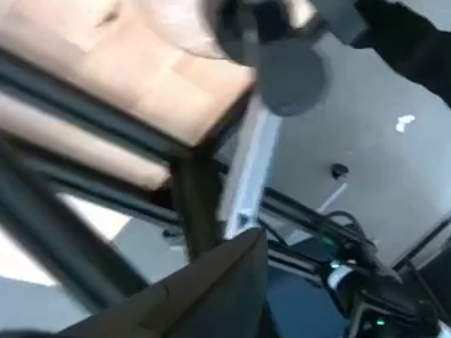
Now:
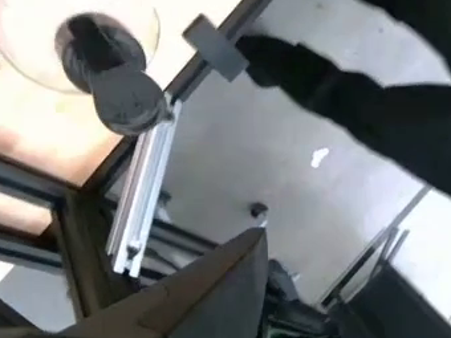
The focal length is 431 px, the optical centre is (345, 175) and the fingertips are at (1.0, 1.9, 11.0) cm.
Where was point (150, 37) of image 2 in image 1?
out of view
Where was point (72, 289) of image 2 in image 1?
[188, 249]
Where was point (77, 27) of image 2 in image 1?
out of view
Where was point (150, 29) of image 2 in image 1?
out of view
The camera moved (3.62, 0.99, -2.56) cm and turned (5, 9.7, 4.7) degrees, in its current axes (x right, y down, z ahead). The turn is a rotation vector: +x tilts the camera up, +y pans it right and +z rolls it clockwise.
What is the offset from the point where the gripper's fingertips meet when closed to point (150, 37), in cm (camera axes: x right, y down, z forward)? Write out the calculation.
In image 1: out of view, so can't triangulate
Depth ≈ 22.8 cm
Right of the camera = (x − centre x) × depth / focal length = (150 − 345) × 22.8 / 431 = -10.3 cm
Down from the camera = (y − centre y) × depth / focal length = (37 − 175) × 22.8 / 431 = -7.3 cm
From the fingertips = (right, down, depth) − fingertips = (-10.3, -7.3, 22.8) − (1.0, 1.9, 11.0) = (-11.3, -9.2, 11.8) cm
Between the fingers? no
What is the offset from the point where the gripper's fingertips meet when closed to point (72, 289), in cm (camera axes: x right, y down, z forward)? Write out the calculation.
In image 1: (188, 249)
Lens distortion: small, but the point shifts too little to triangulate reliably
Depth ≈ 27.9 cm
Right of the camera ≈ -17.9 cm
Down from the camera ≈ 7.5 cm
From the fingertips = (right, down, depth) − fingertips = (-17.9, 7.5, 27.9) − (1.0, 1.9, 11.0) = (-18.9, 5.6, 16.9) cm
Between the fingers? no
